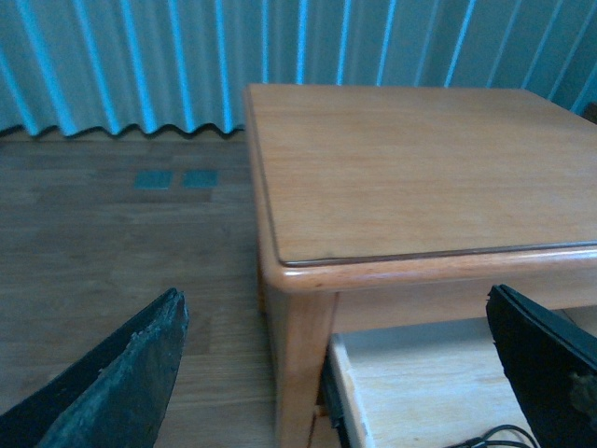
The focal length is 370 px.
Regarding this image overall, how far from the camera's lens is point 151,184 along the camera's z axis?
4.418 feet

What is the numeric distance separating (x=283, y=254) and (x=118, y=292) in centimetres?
78.8

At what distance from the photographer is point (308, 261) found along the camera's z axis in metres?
0.265

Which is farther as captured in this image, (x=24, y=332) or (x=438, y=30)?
(x=438, y=30)

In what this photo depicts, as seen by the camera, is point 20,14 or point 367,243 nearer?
point 367,243

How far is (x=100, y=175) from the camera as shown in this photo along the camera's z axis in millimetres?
1374

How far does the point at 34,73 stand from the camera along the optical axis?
1.403 metres

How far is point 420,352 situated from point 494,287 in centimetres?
39.3

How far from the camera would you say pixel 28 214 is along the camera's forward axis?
1153 mm

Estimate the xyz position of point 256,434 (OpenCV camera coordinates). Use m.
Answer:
(-0.074, 0.368, 0.663)

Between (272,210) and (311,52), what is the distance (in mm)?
1406

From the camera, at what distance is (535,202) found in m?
0.361

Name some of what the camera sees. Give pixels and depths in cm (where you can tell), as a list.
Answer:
- honey-coloured wooden cabinet (401,177): 38.1 cm
- thin black cable (499,437)

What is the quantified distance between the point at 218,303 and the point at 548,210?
72.9 centimetres

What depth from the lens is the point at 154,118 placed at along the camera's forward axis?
161.1 centimetres

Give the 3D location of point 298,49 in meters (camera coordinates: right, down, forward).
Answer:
(-0.001, -0.735, 1.509)

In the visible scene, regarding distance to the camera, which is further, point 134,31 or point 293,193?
point 134,31

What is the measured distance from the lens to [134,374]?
0.237ft
